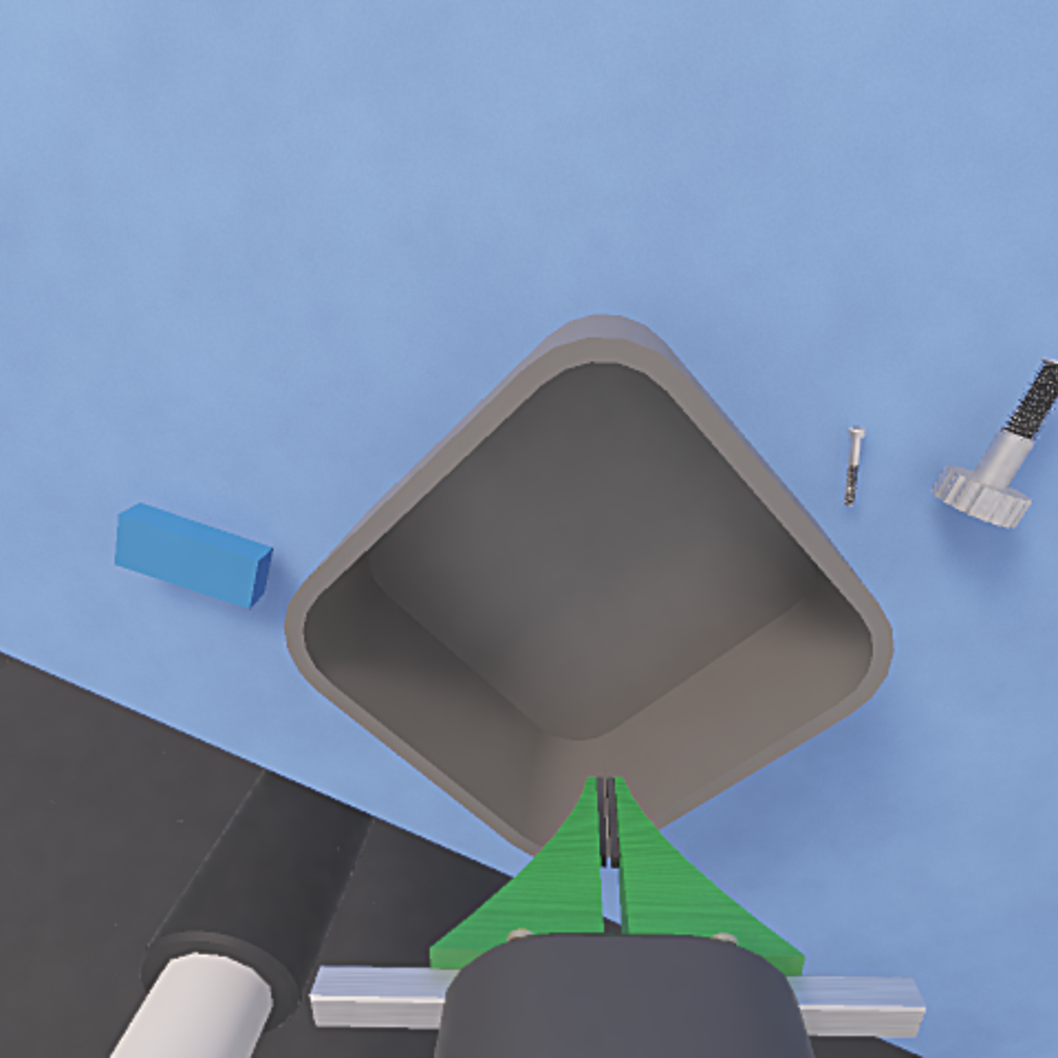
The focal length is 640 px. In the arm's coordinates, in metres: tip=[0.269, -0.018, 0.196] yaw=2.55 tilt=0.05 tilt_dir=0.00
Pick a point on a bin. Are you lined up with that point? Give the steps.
Bin: at (589, 598)
Going straight down, the gripper lands at: (606, 588)
Gap right in the image: about -0.006 m
Gap up in the image: about -0.005 m
Image right, in the arm's axes = (cos(yaw), sin(yaw)) = (cos(2.55), sin(2.55)) = (-0.830, 0.558)
Image up, in the arm's axes = (-sin(yaw), cos(yaw)) = (-0.558, -0.830)
Move = gap right * image right + gap up * image up = -0.006 * (-0.830, 0.558) + (-0.005) * (-0.558, -0.830) = (0.008, 0.001) m
Goal = tip + move = (0.269, -0.018) + (0.008, 0.001) = (0.277, -0.017) m
Distance to move = sqrt(0.008^2 + 0.001^2) = 0.008 m
Lined up (within 0.02 m)? 0.008 < 0.02, so yes
